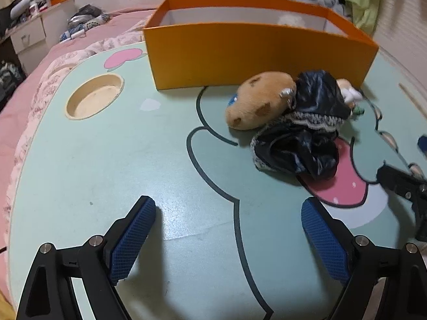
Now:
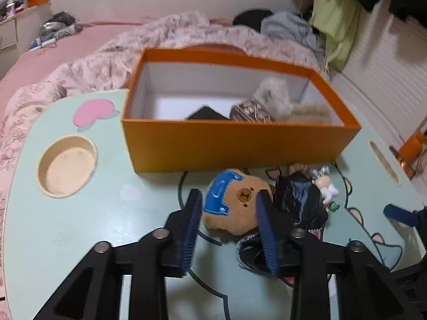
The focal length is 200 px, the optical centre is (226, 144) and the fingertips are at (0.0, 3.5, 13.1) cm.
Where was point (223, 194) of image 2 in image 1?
[238, 89]
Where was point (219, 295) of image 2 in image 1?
[230, 199]
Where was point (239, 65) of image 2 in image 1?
[256, 6]
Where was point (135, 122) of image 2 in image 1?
[155, 29]
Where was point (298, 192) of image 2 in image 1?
[312, 81]
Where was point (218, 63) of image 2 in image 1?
[237, 5]
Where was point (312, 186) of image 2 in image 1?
[326, 75]
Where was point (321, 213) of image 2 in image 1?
[341, 102]
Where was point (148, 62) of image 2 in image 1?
[171, 9]
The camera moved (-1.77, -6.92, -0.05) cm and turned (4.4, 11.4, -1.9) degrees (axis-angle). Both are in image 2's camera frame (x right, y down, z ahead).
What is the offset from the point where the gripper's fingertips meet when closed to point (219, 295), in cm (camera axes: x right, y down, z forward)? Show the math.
In image 1: (230, 199)
Lens distortion: too large to triangulate
Depth by eye ≈ 11.8 cm
Right of the camera ≈ -0.6 cm
Down from the camera ≈ 11.2 cm
Offset = (right, down, depth) - fingertips = (-0.6, 11.2, 11.8) - (0.0, 3.5, 13.1) = (-0.6, 7.7, -1.3) cm
Would closing now pinch that exact spot? no
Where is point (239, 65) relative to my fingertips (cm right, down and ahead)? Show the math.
In image 1: (256, 6)
Lens distortion: too large to triangulate
Depth by eye ≈ 24.3 cm
Right of the camera ≈ 1.6 cm
Down from the camera ≈ -10.2 cm
Offset = (right, down, depth) - fingertips = (1.6, -10.2, 24.3) - (0.0, 3.5, 13.1) = (1.6, -13.7, 11.2) cm
Would closing now pinch that exact spot? no
